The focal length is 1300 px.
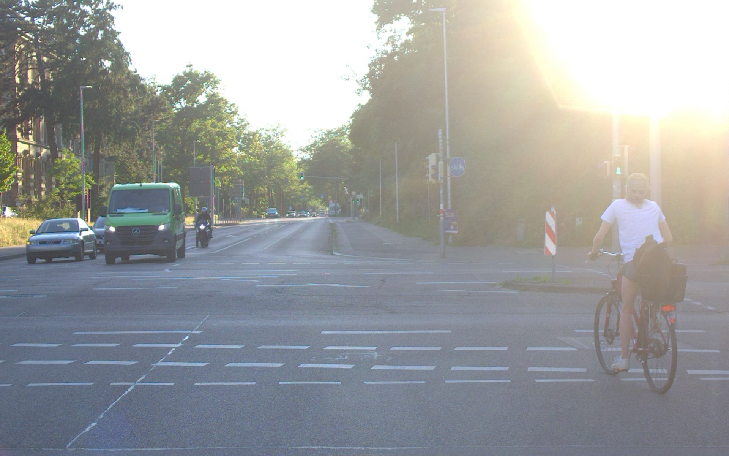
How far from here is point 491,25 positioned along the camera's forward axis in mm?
44686

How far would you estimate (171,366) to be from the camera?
12.5m

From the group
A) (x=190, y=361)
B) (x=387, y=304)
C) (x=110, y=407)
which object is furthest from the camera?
(x=387, y=304)

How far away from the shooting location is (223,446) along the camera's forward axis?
27.4ft

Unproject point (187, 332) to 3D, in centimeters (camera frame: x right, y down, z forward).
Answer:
(-210, 130, 1564)

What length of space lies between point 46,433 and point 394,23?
43421 millimetres

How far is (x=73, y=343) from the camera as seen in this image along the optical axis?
14739 millimetres

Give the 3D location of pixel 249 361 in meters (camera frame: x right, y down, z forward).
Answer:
(-1.12, 1.36, 12.90)

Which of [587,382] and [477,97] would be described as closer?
[587,382]

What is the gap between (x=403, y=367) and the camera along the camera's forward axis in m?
12.3

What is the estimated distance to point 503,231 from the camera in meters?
45.4

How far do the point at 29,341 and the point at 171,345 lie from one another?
1.84 metres

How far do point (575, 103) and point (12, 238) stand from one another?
984 inches

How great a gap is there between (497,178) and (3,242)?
2171 centimetres

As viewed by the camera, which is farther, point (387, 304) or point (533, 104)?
point (533, 104)

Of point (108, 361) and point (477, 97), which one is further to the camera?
point (477, 97)

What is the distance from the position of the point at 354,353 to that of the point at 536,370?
6.98 feet

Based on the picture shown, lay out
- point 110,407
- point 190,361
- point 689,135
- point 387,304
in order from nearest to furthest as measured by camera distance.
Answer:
point 110,407
point 190,361
point 387,304
point 689,135

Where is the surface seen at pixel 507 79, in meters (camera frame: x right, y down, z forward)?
(5.67, -5.56, 50.81)

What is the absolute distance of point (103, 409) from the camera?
9.81 metres

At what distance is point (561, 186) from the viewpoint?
44036 mm

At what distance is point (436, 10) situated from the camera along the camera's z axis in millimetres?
51349

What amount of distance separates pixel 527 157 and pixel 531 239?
294 centimetres
